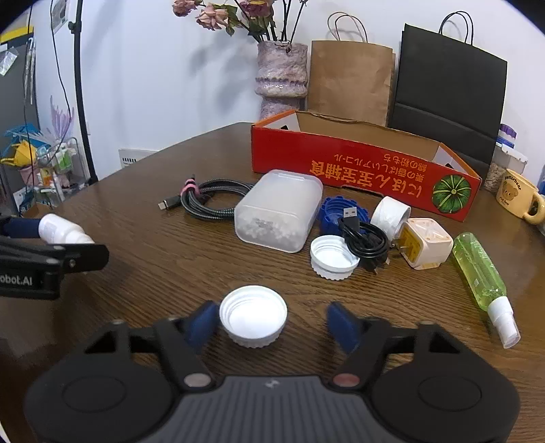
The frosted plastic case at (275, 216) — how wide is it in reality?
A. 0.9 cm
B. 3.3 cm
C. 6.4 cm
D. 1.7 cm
C
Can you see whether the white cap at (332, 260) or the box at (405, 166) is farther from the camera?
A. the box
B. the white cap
A
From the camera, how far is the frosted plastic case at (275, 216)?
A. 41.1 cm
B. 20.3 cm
B
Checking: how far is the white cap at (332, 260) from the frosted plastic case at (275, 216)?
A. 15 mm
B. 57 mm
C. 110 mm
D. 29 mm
B
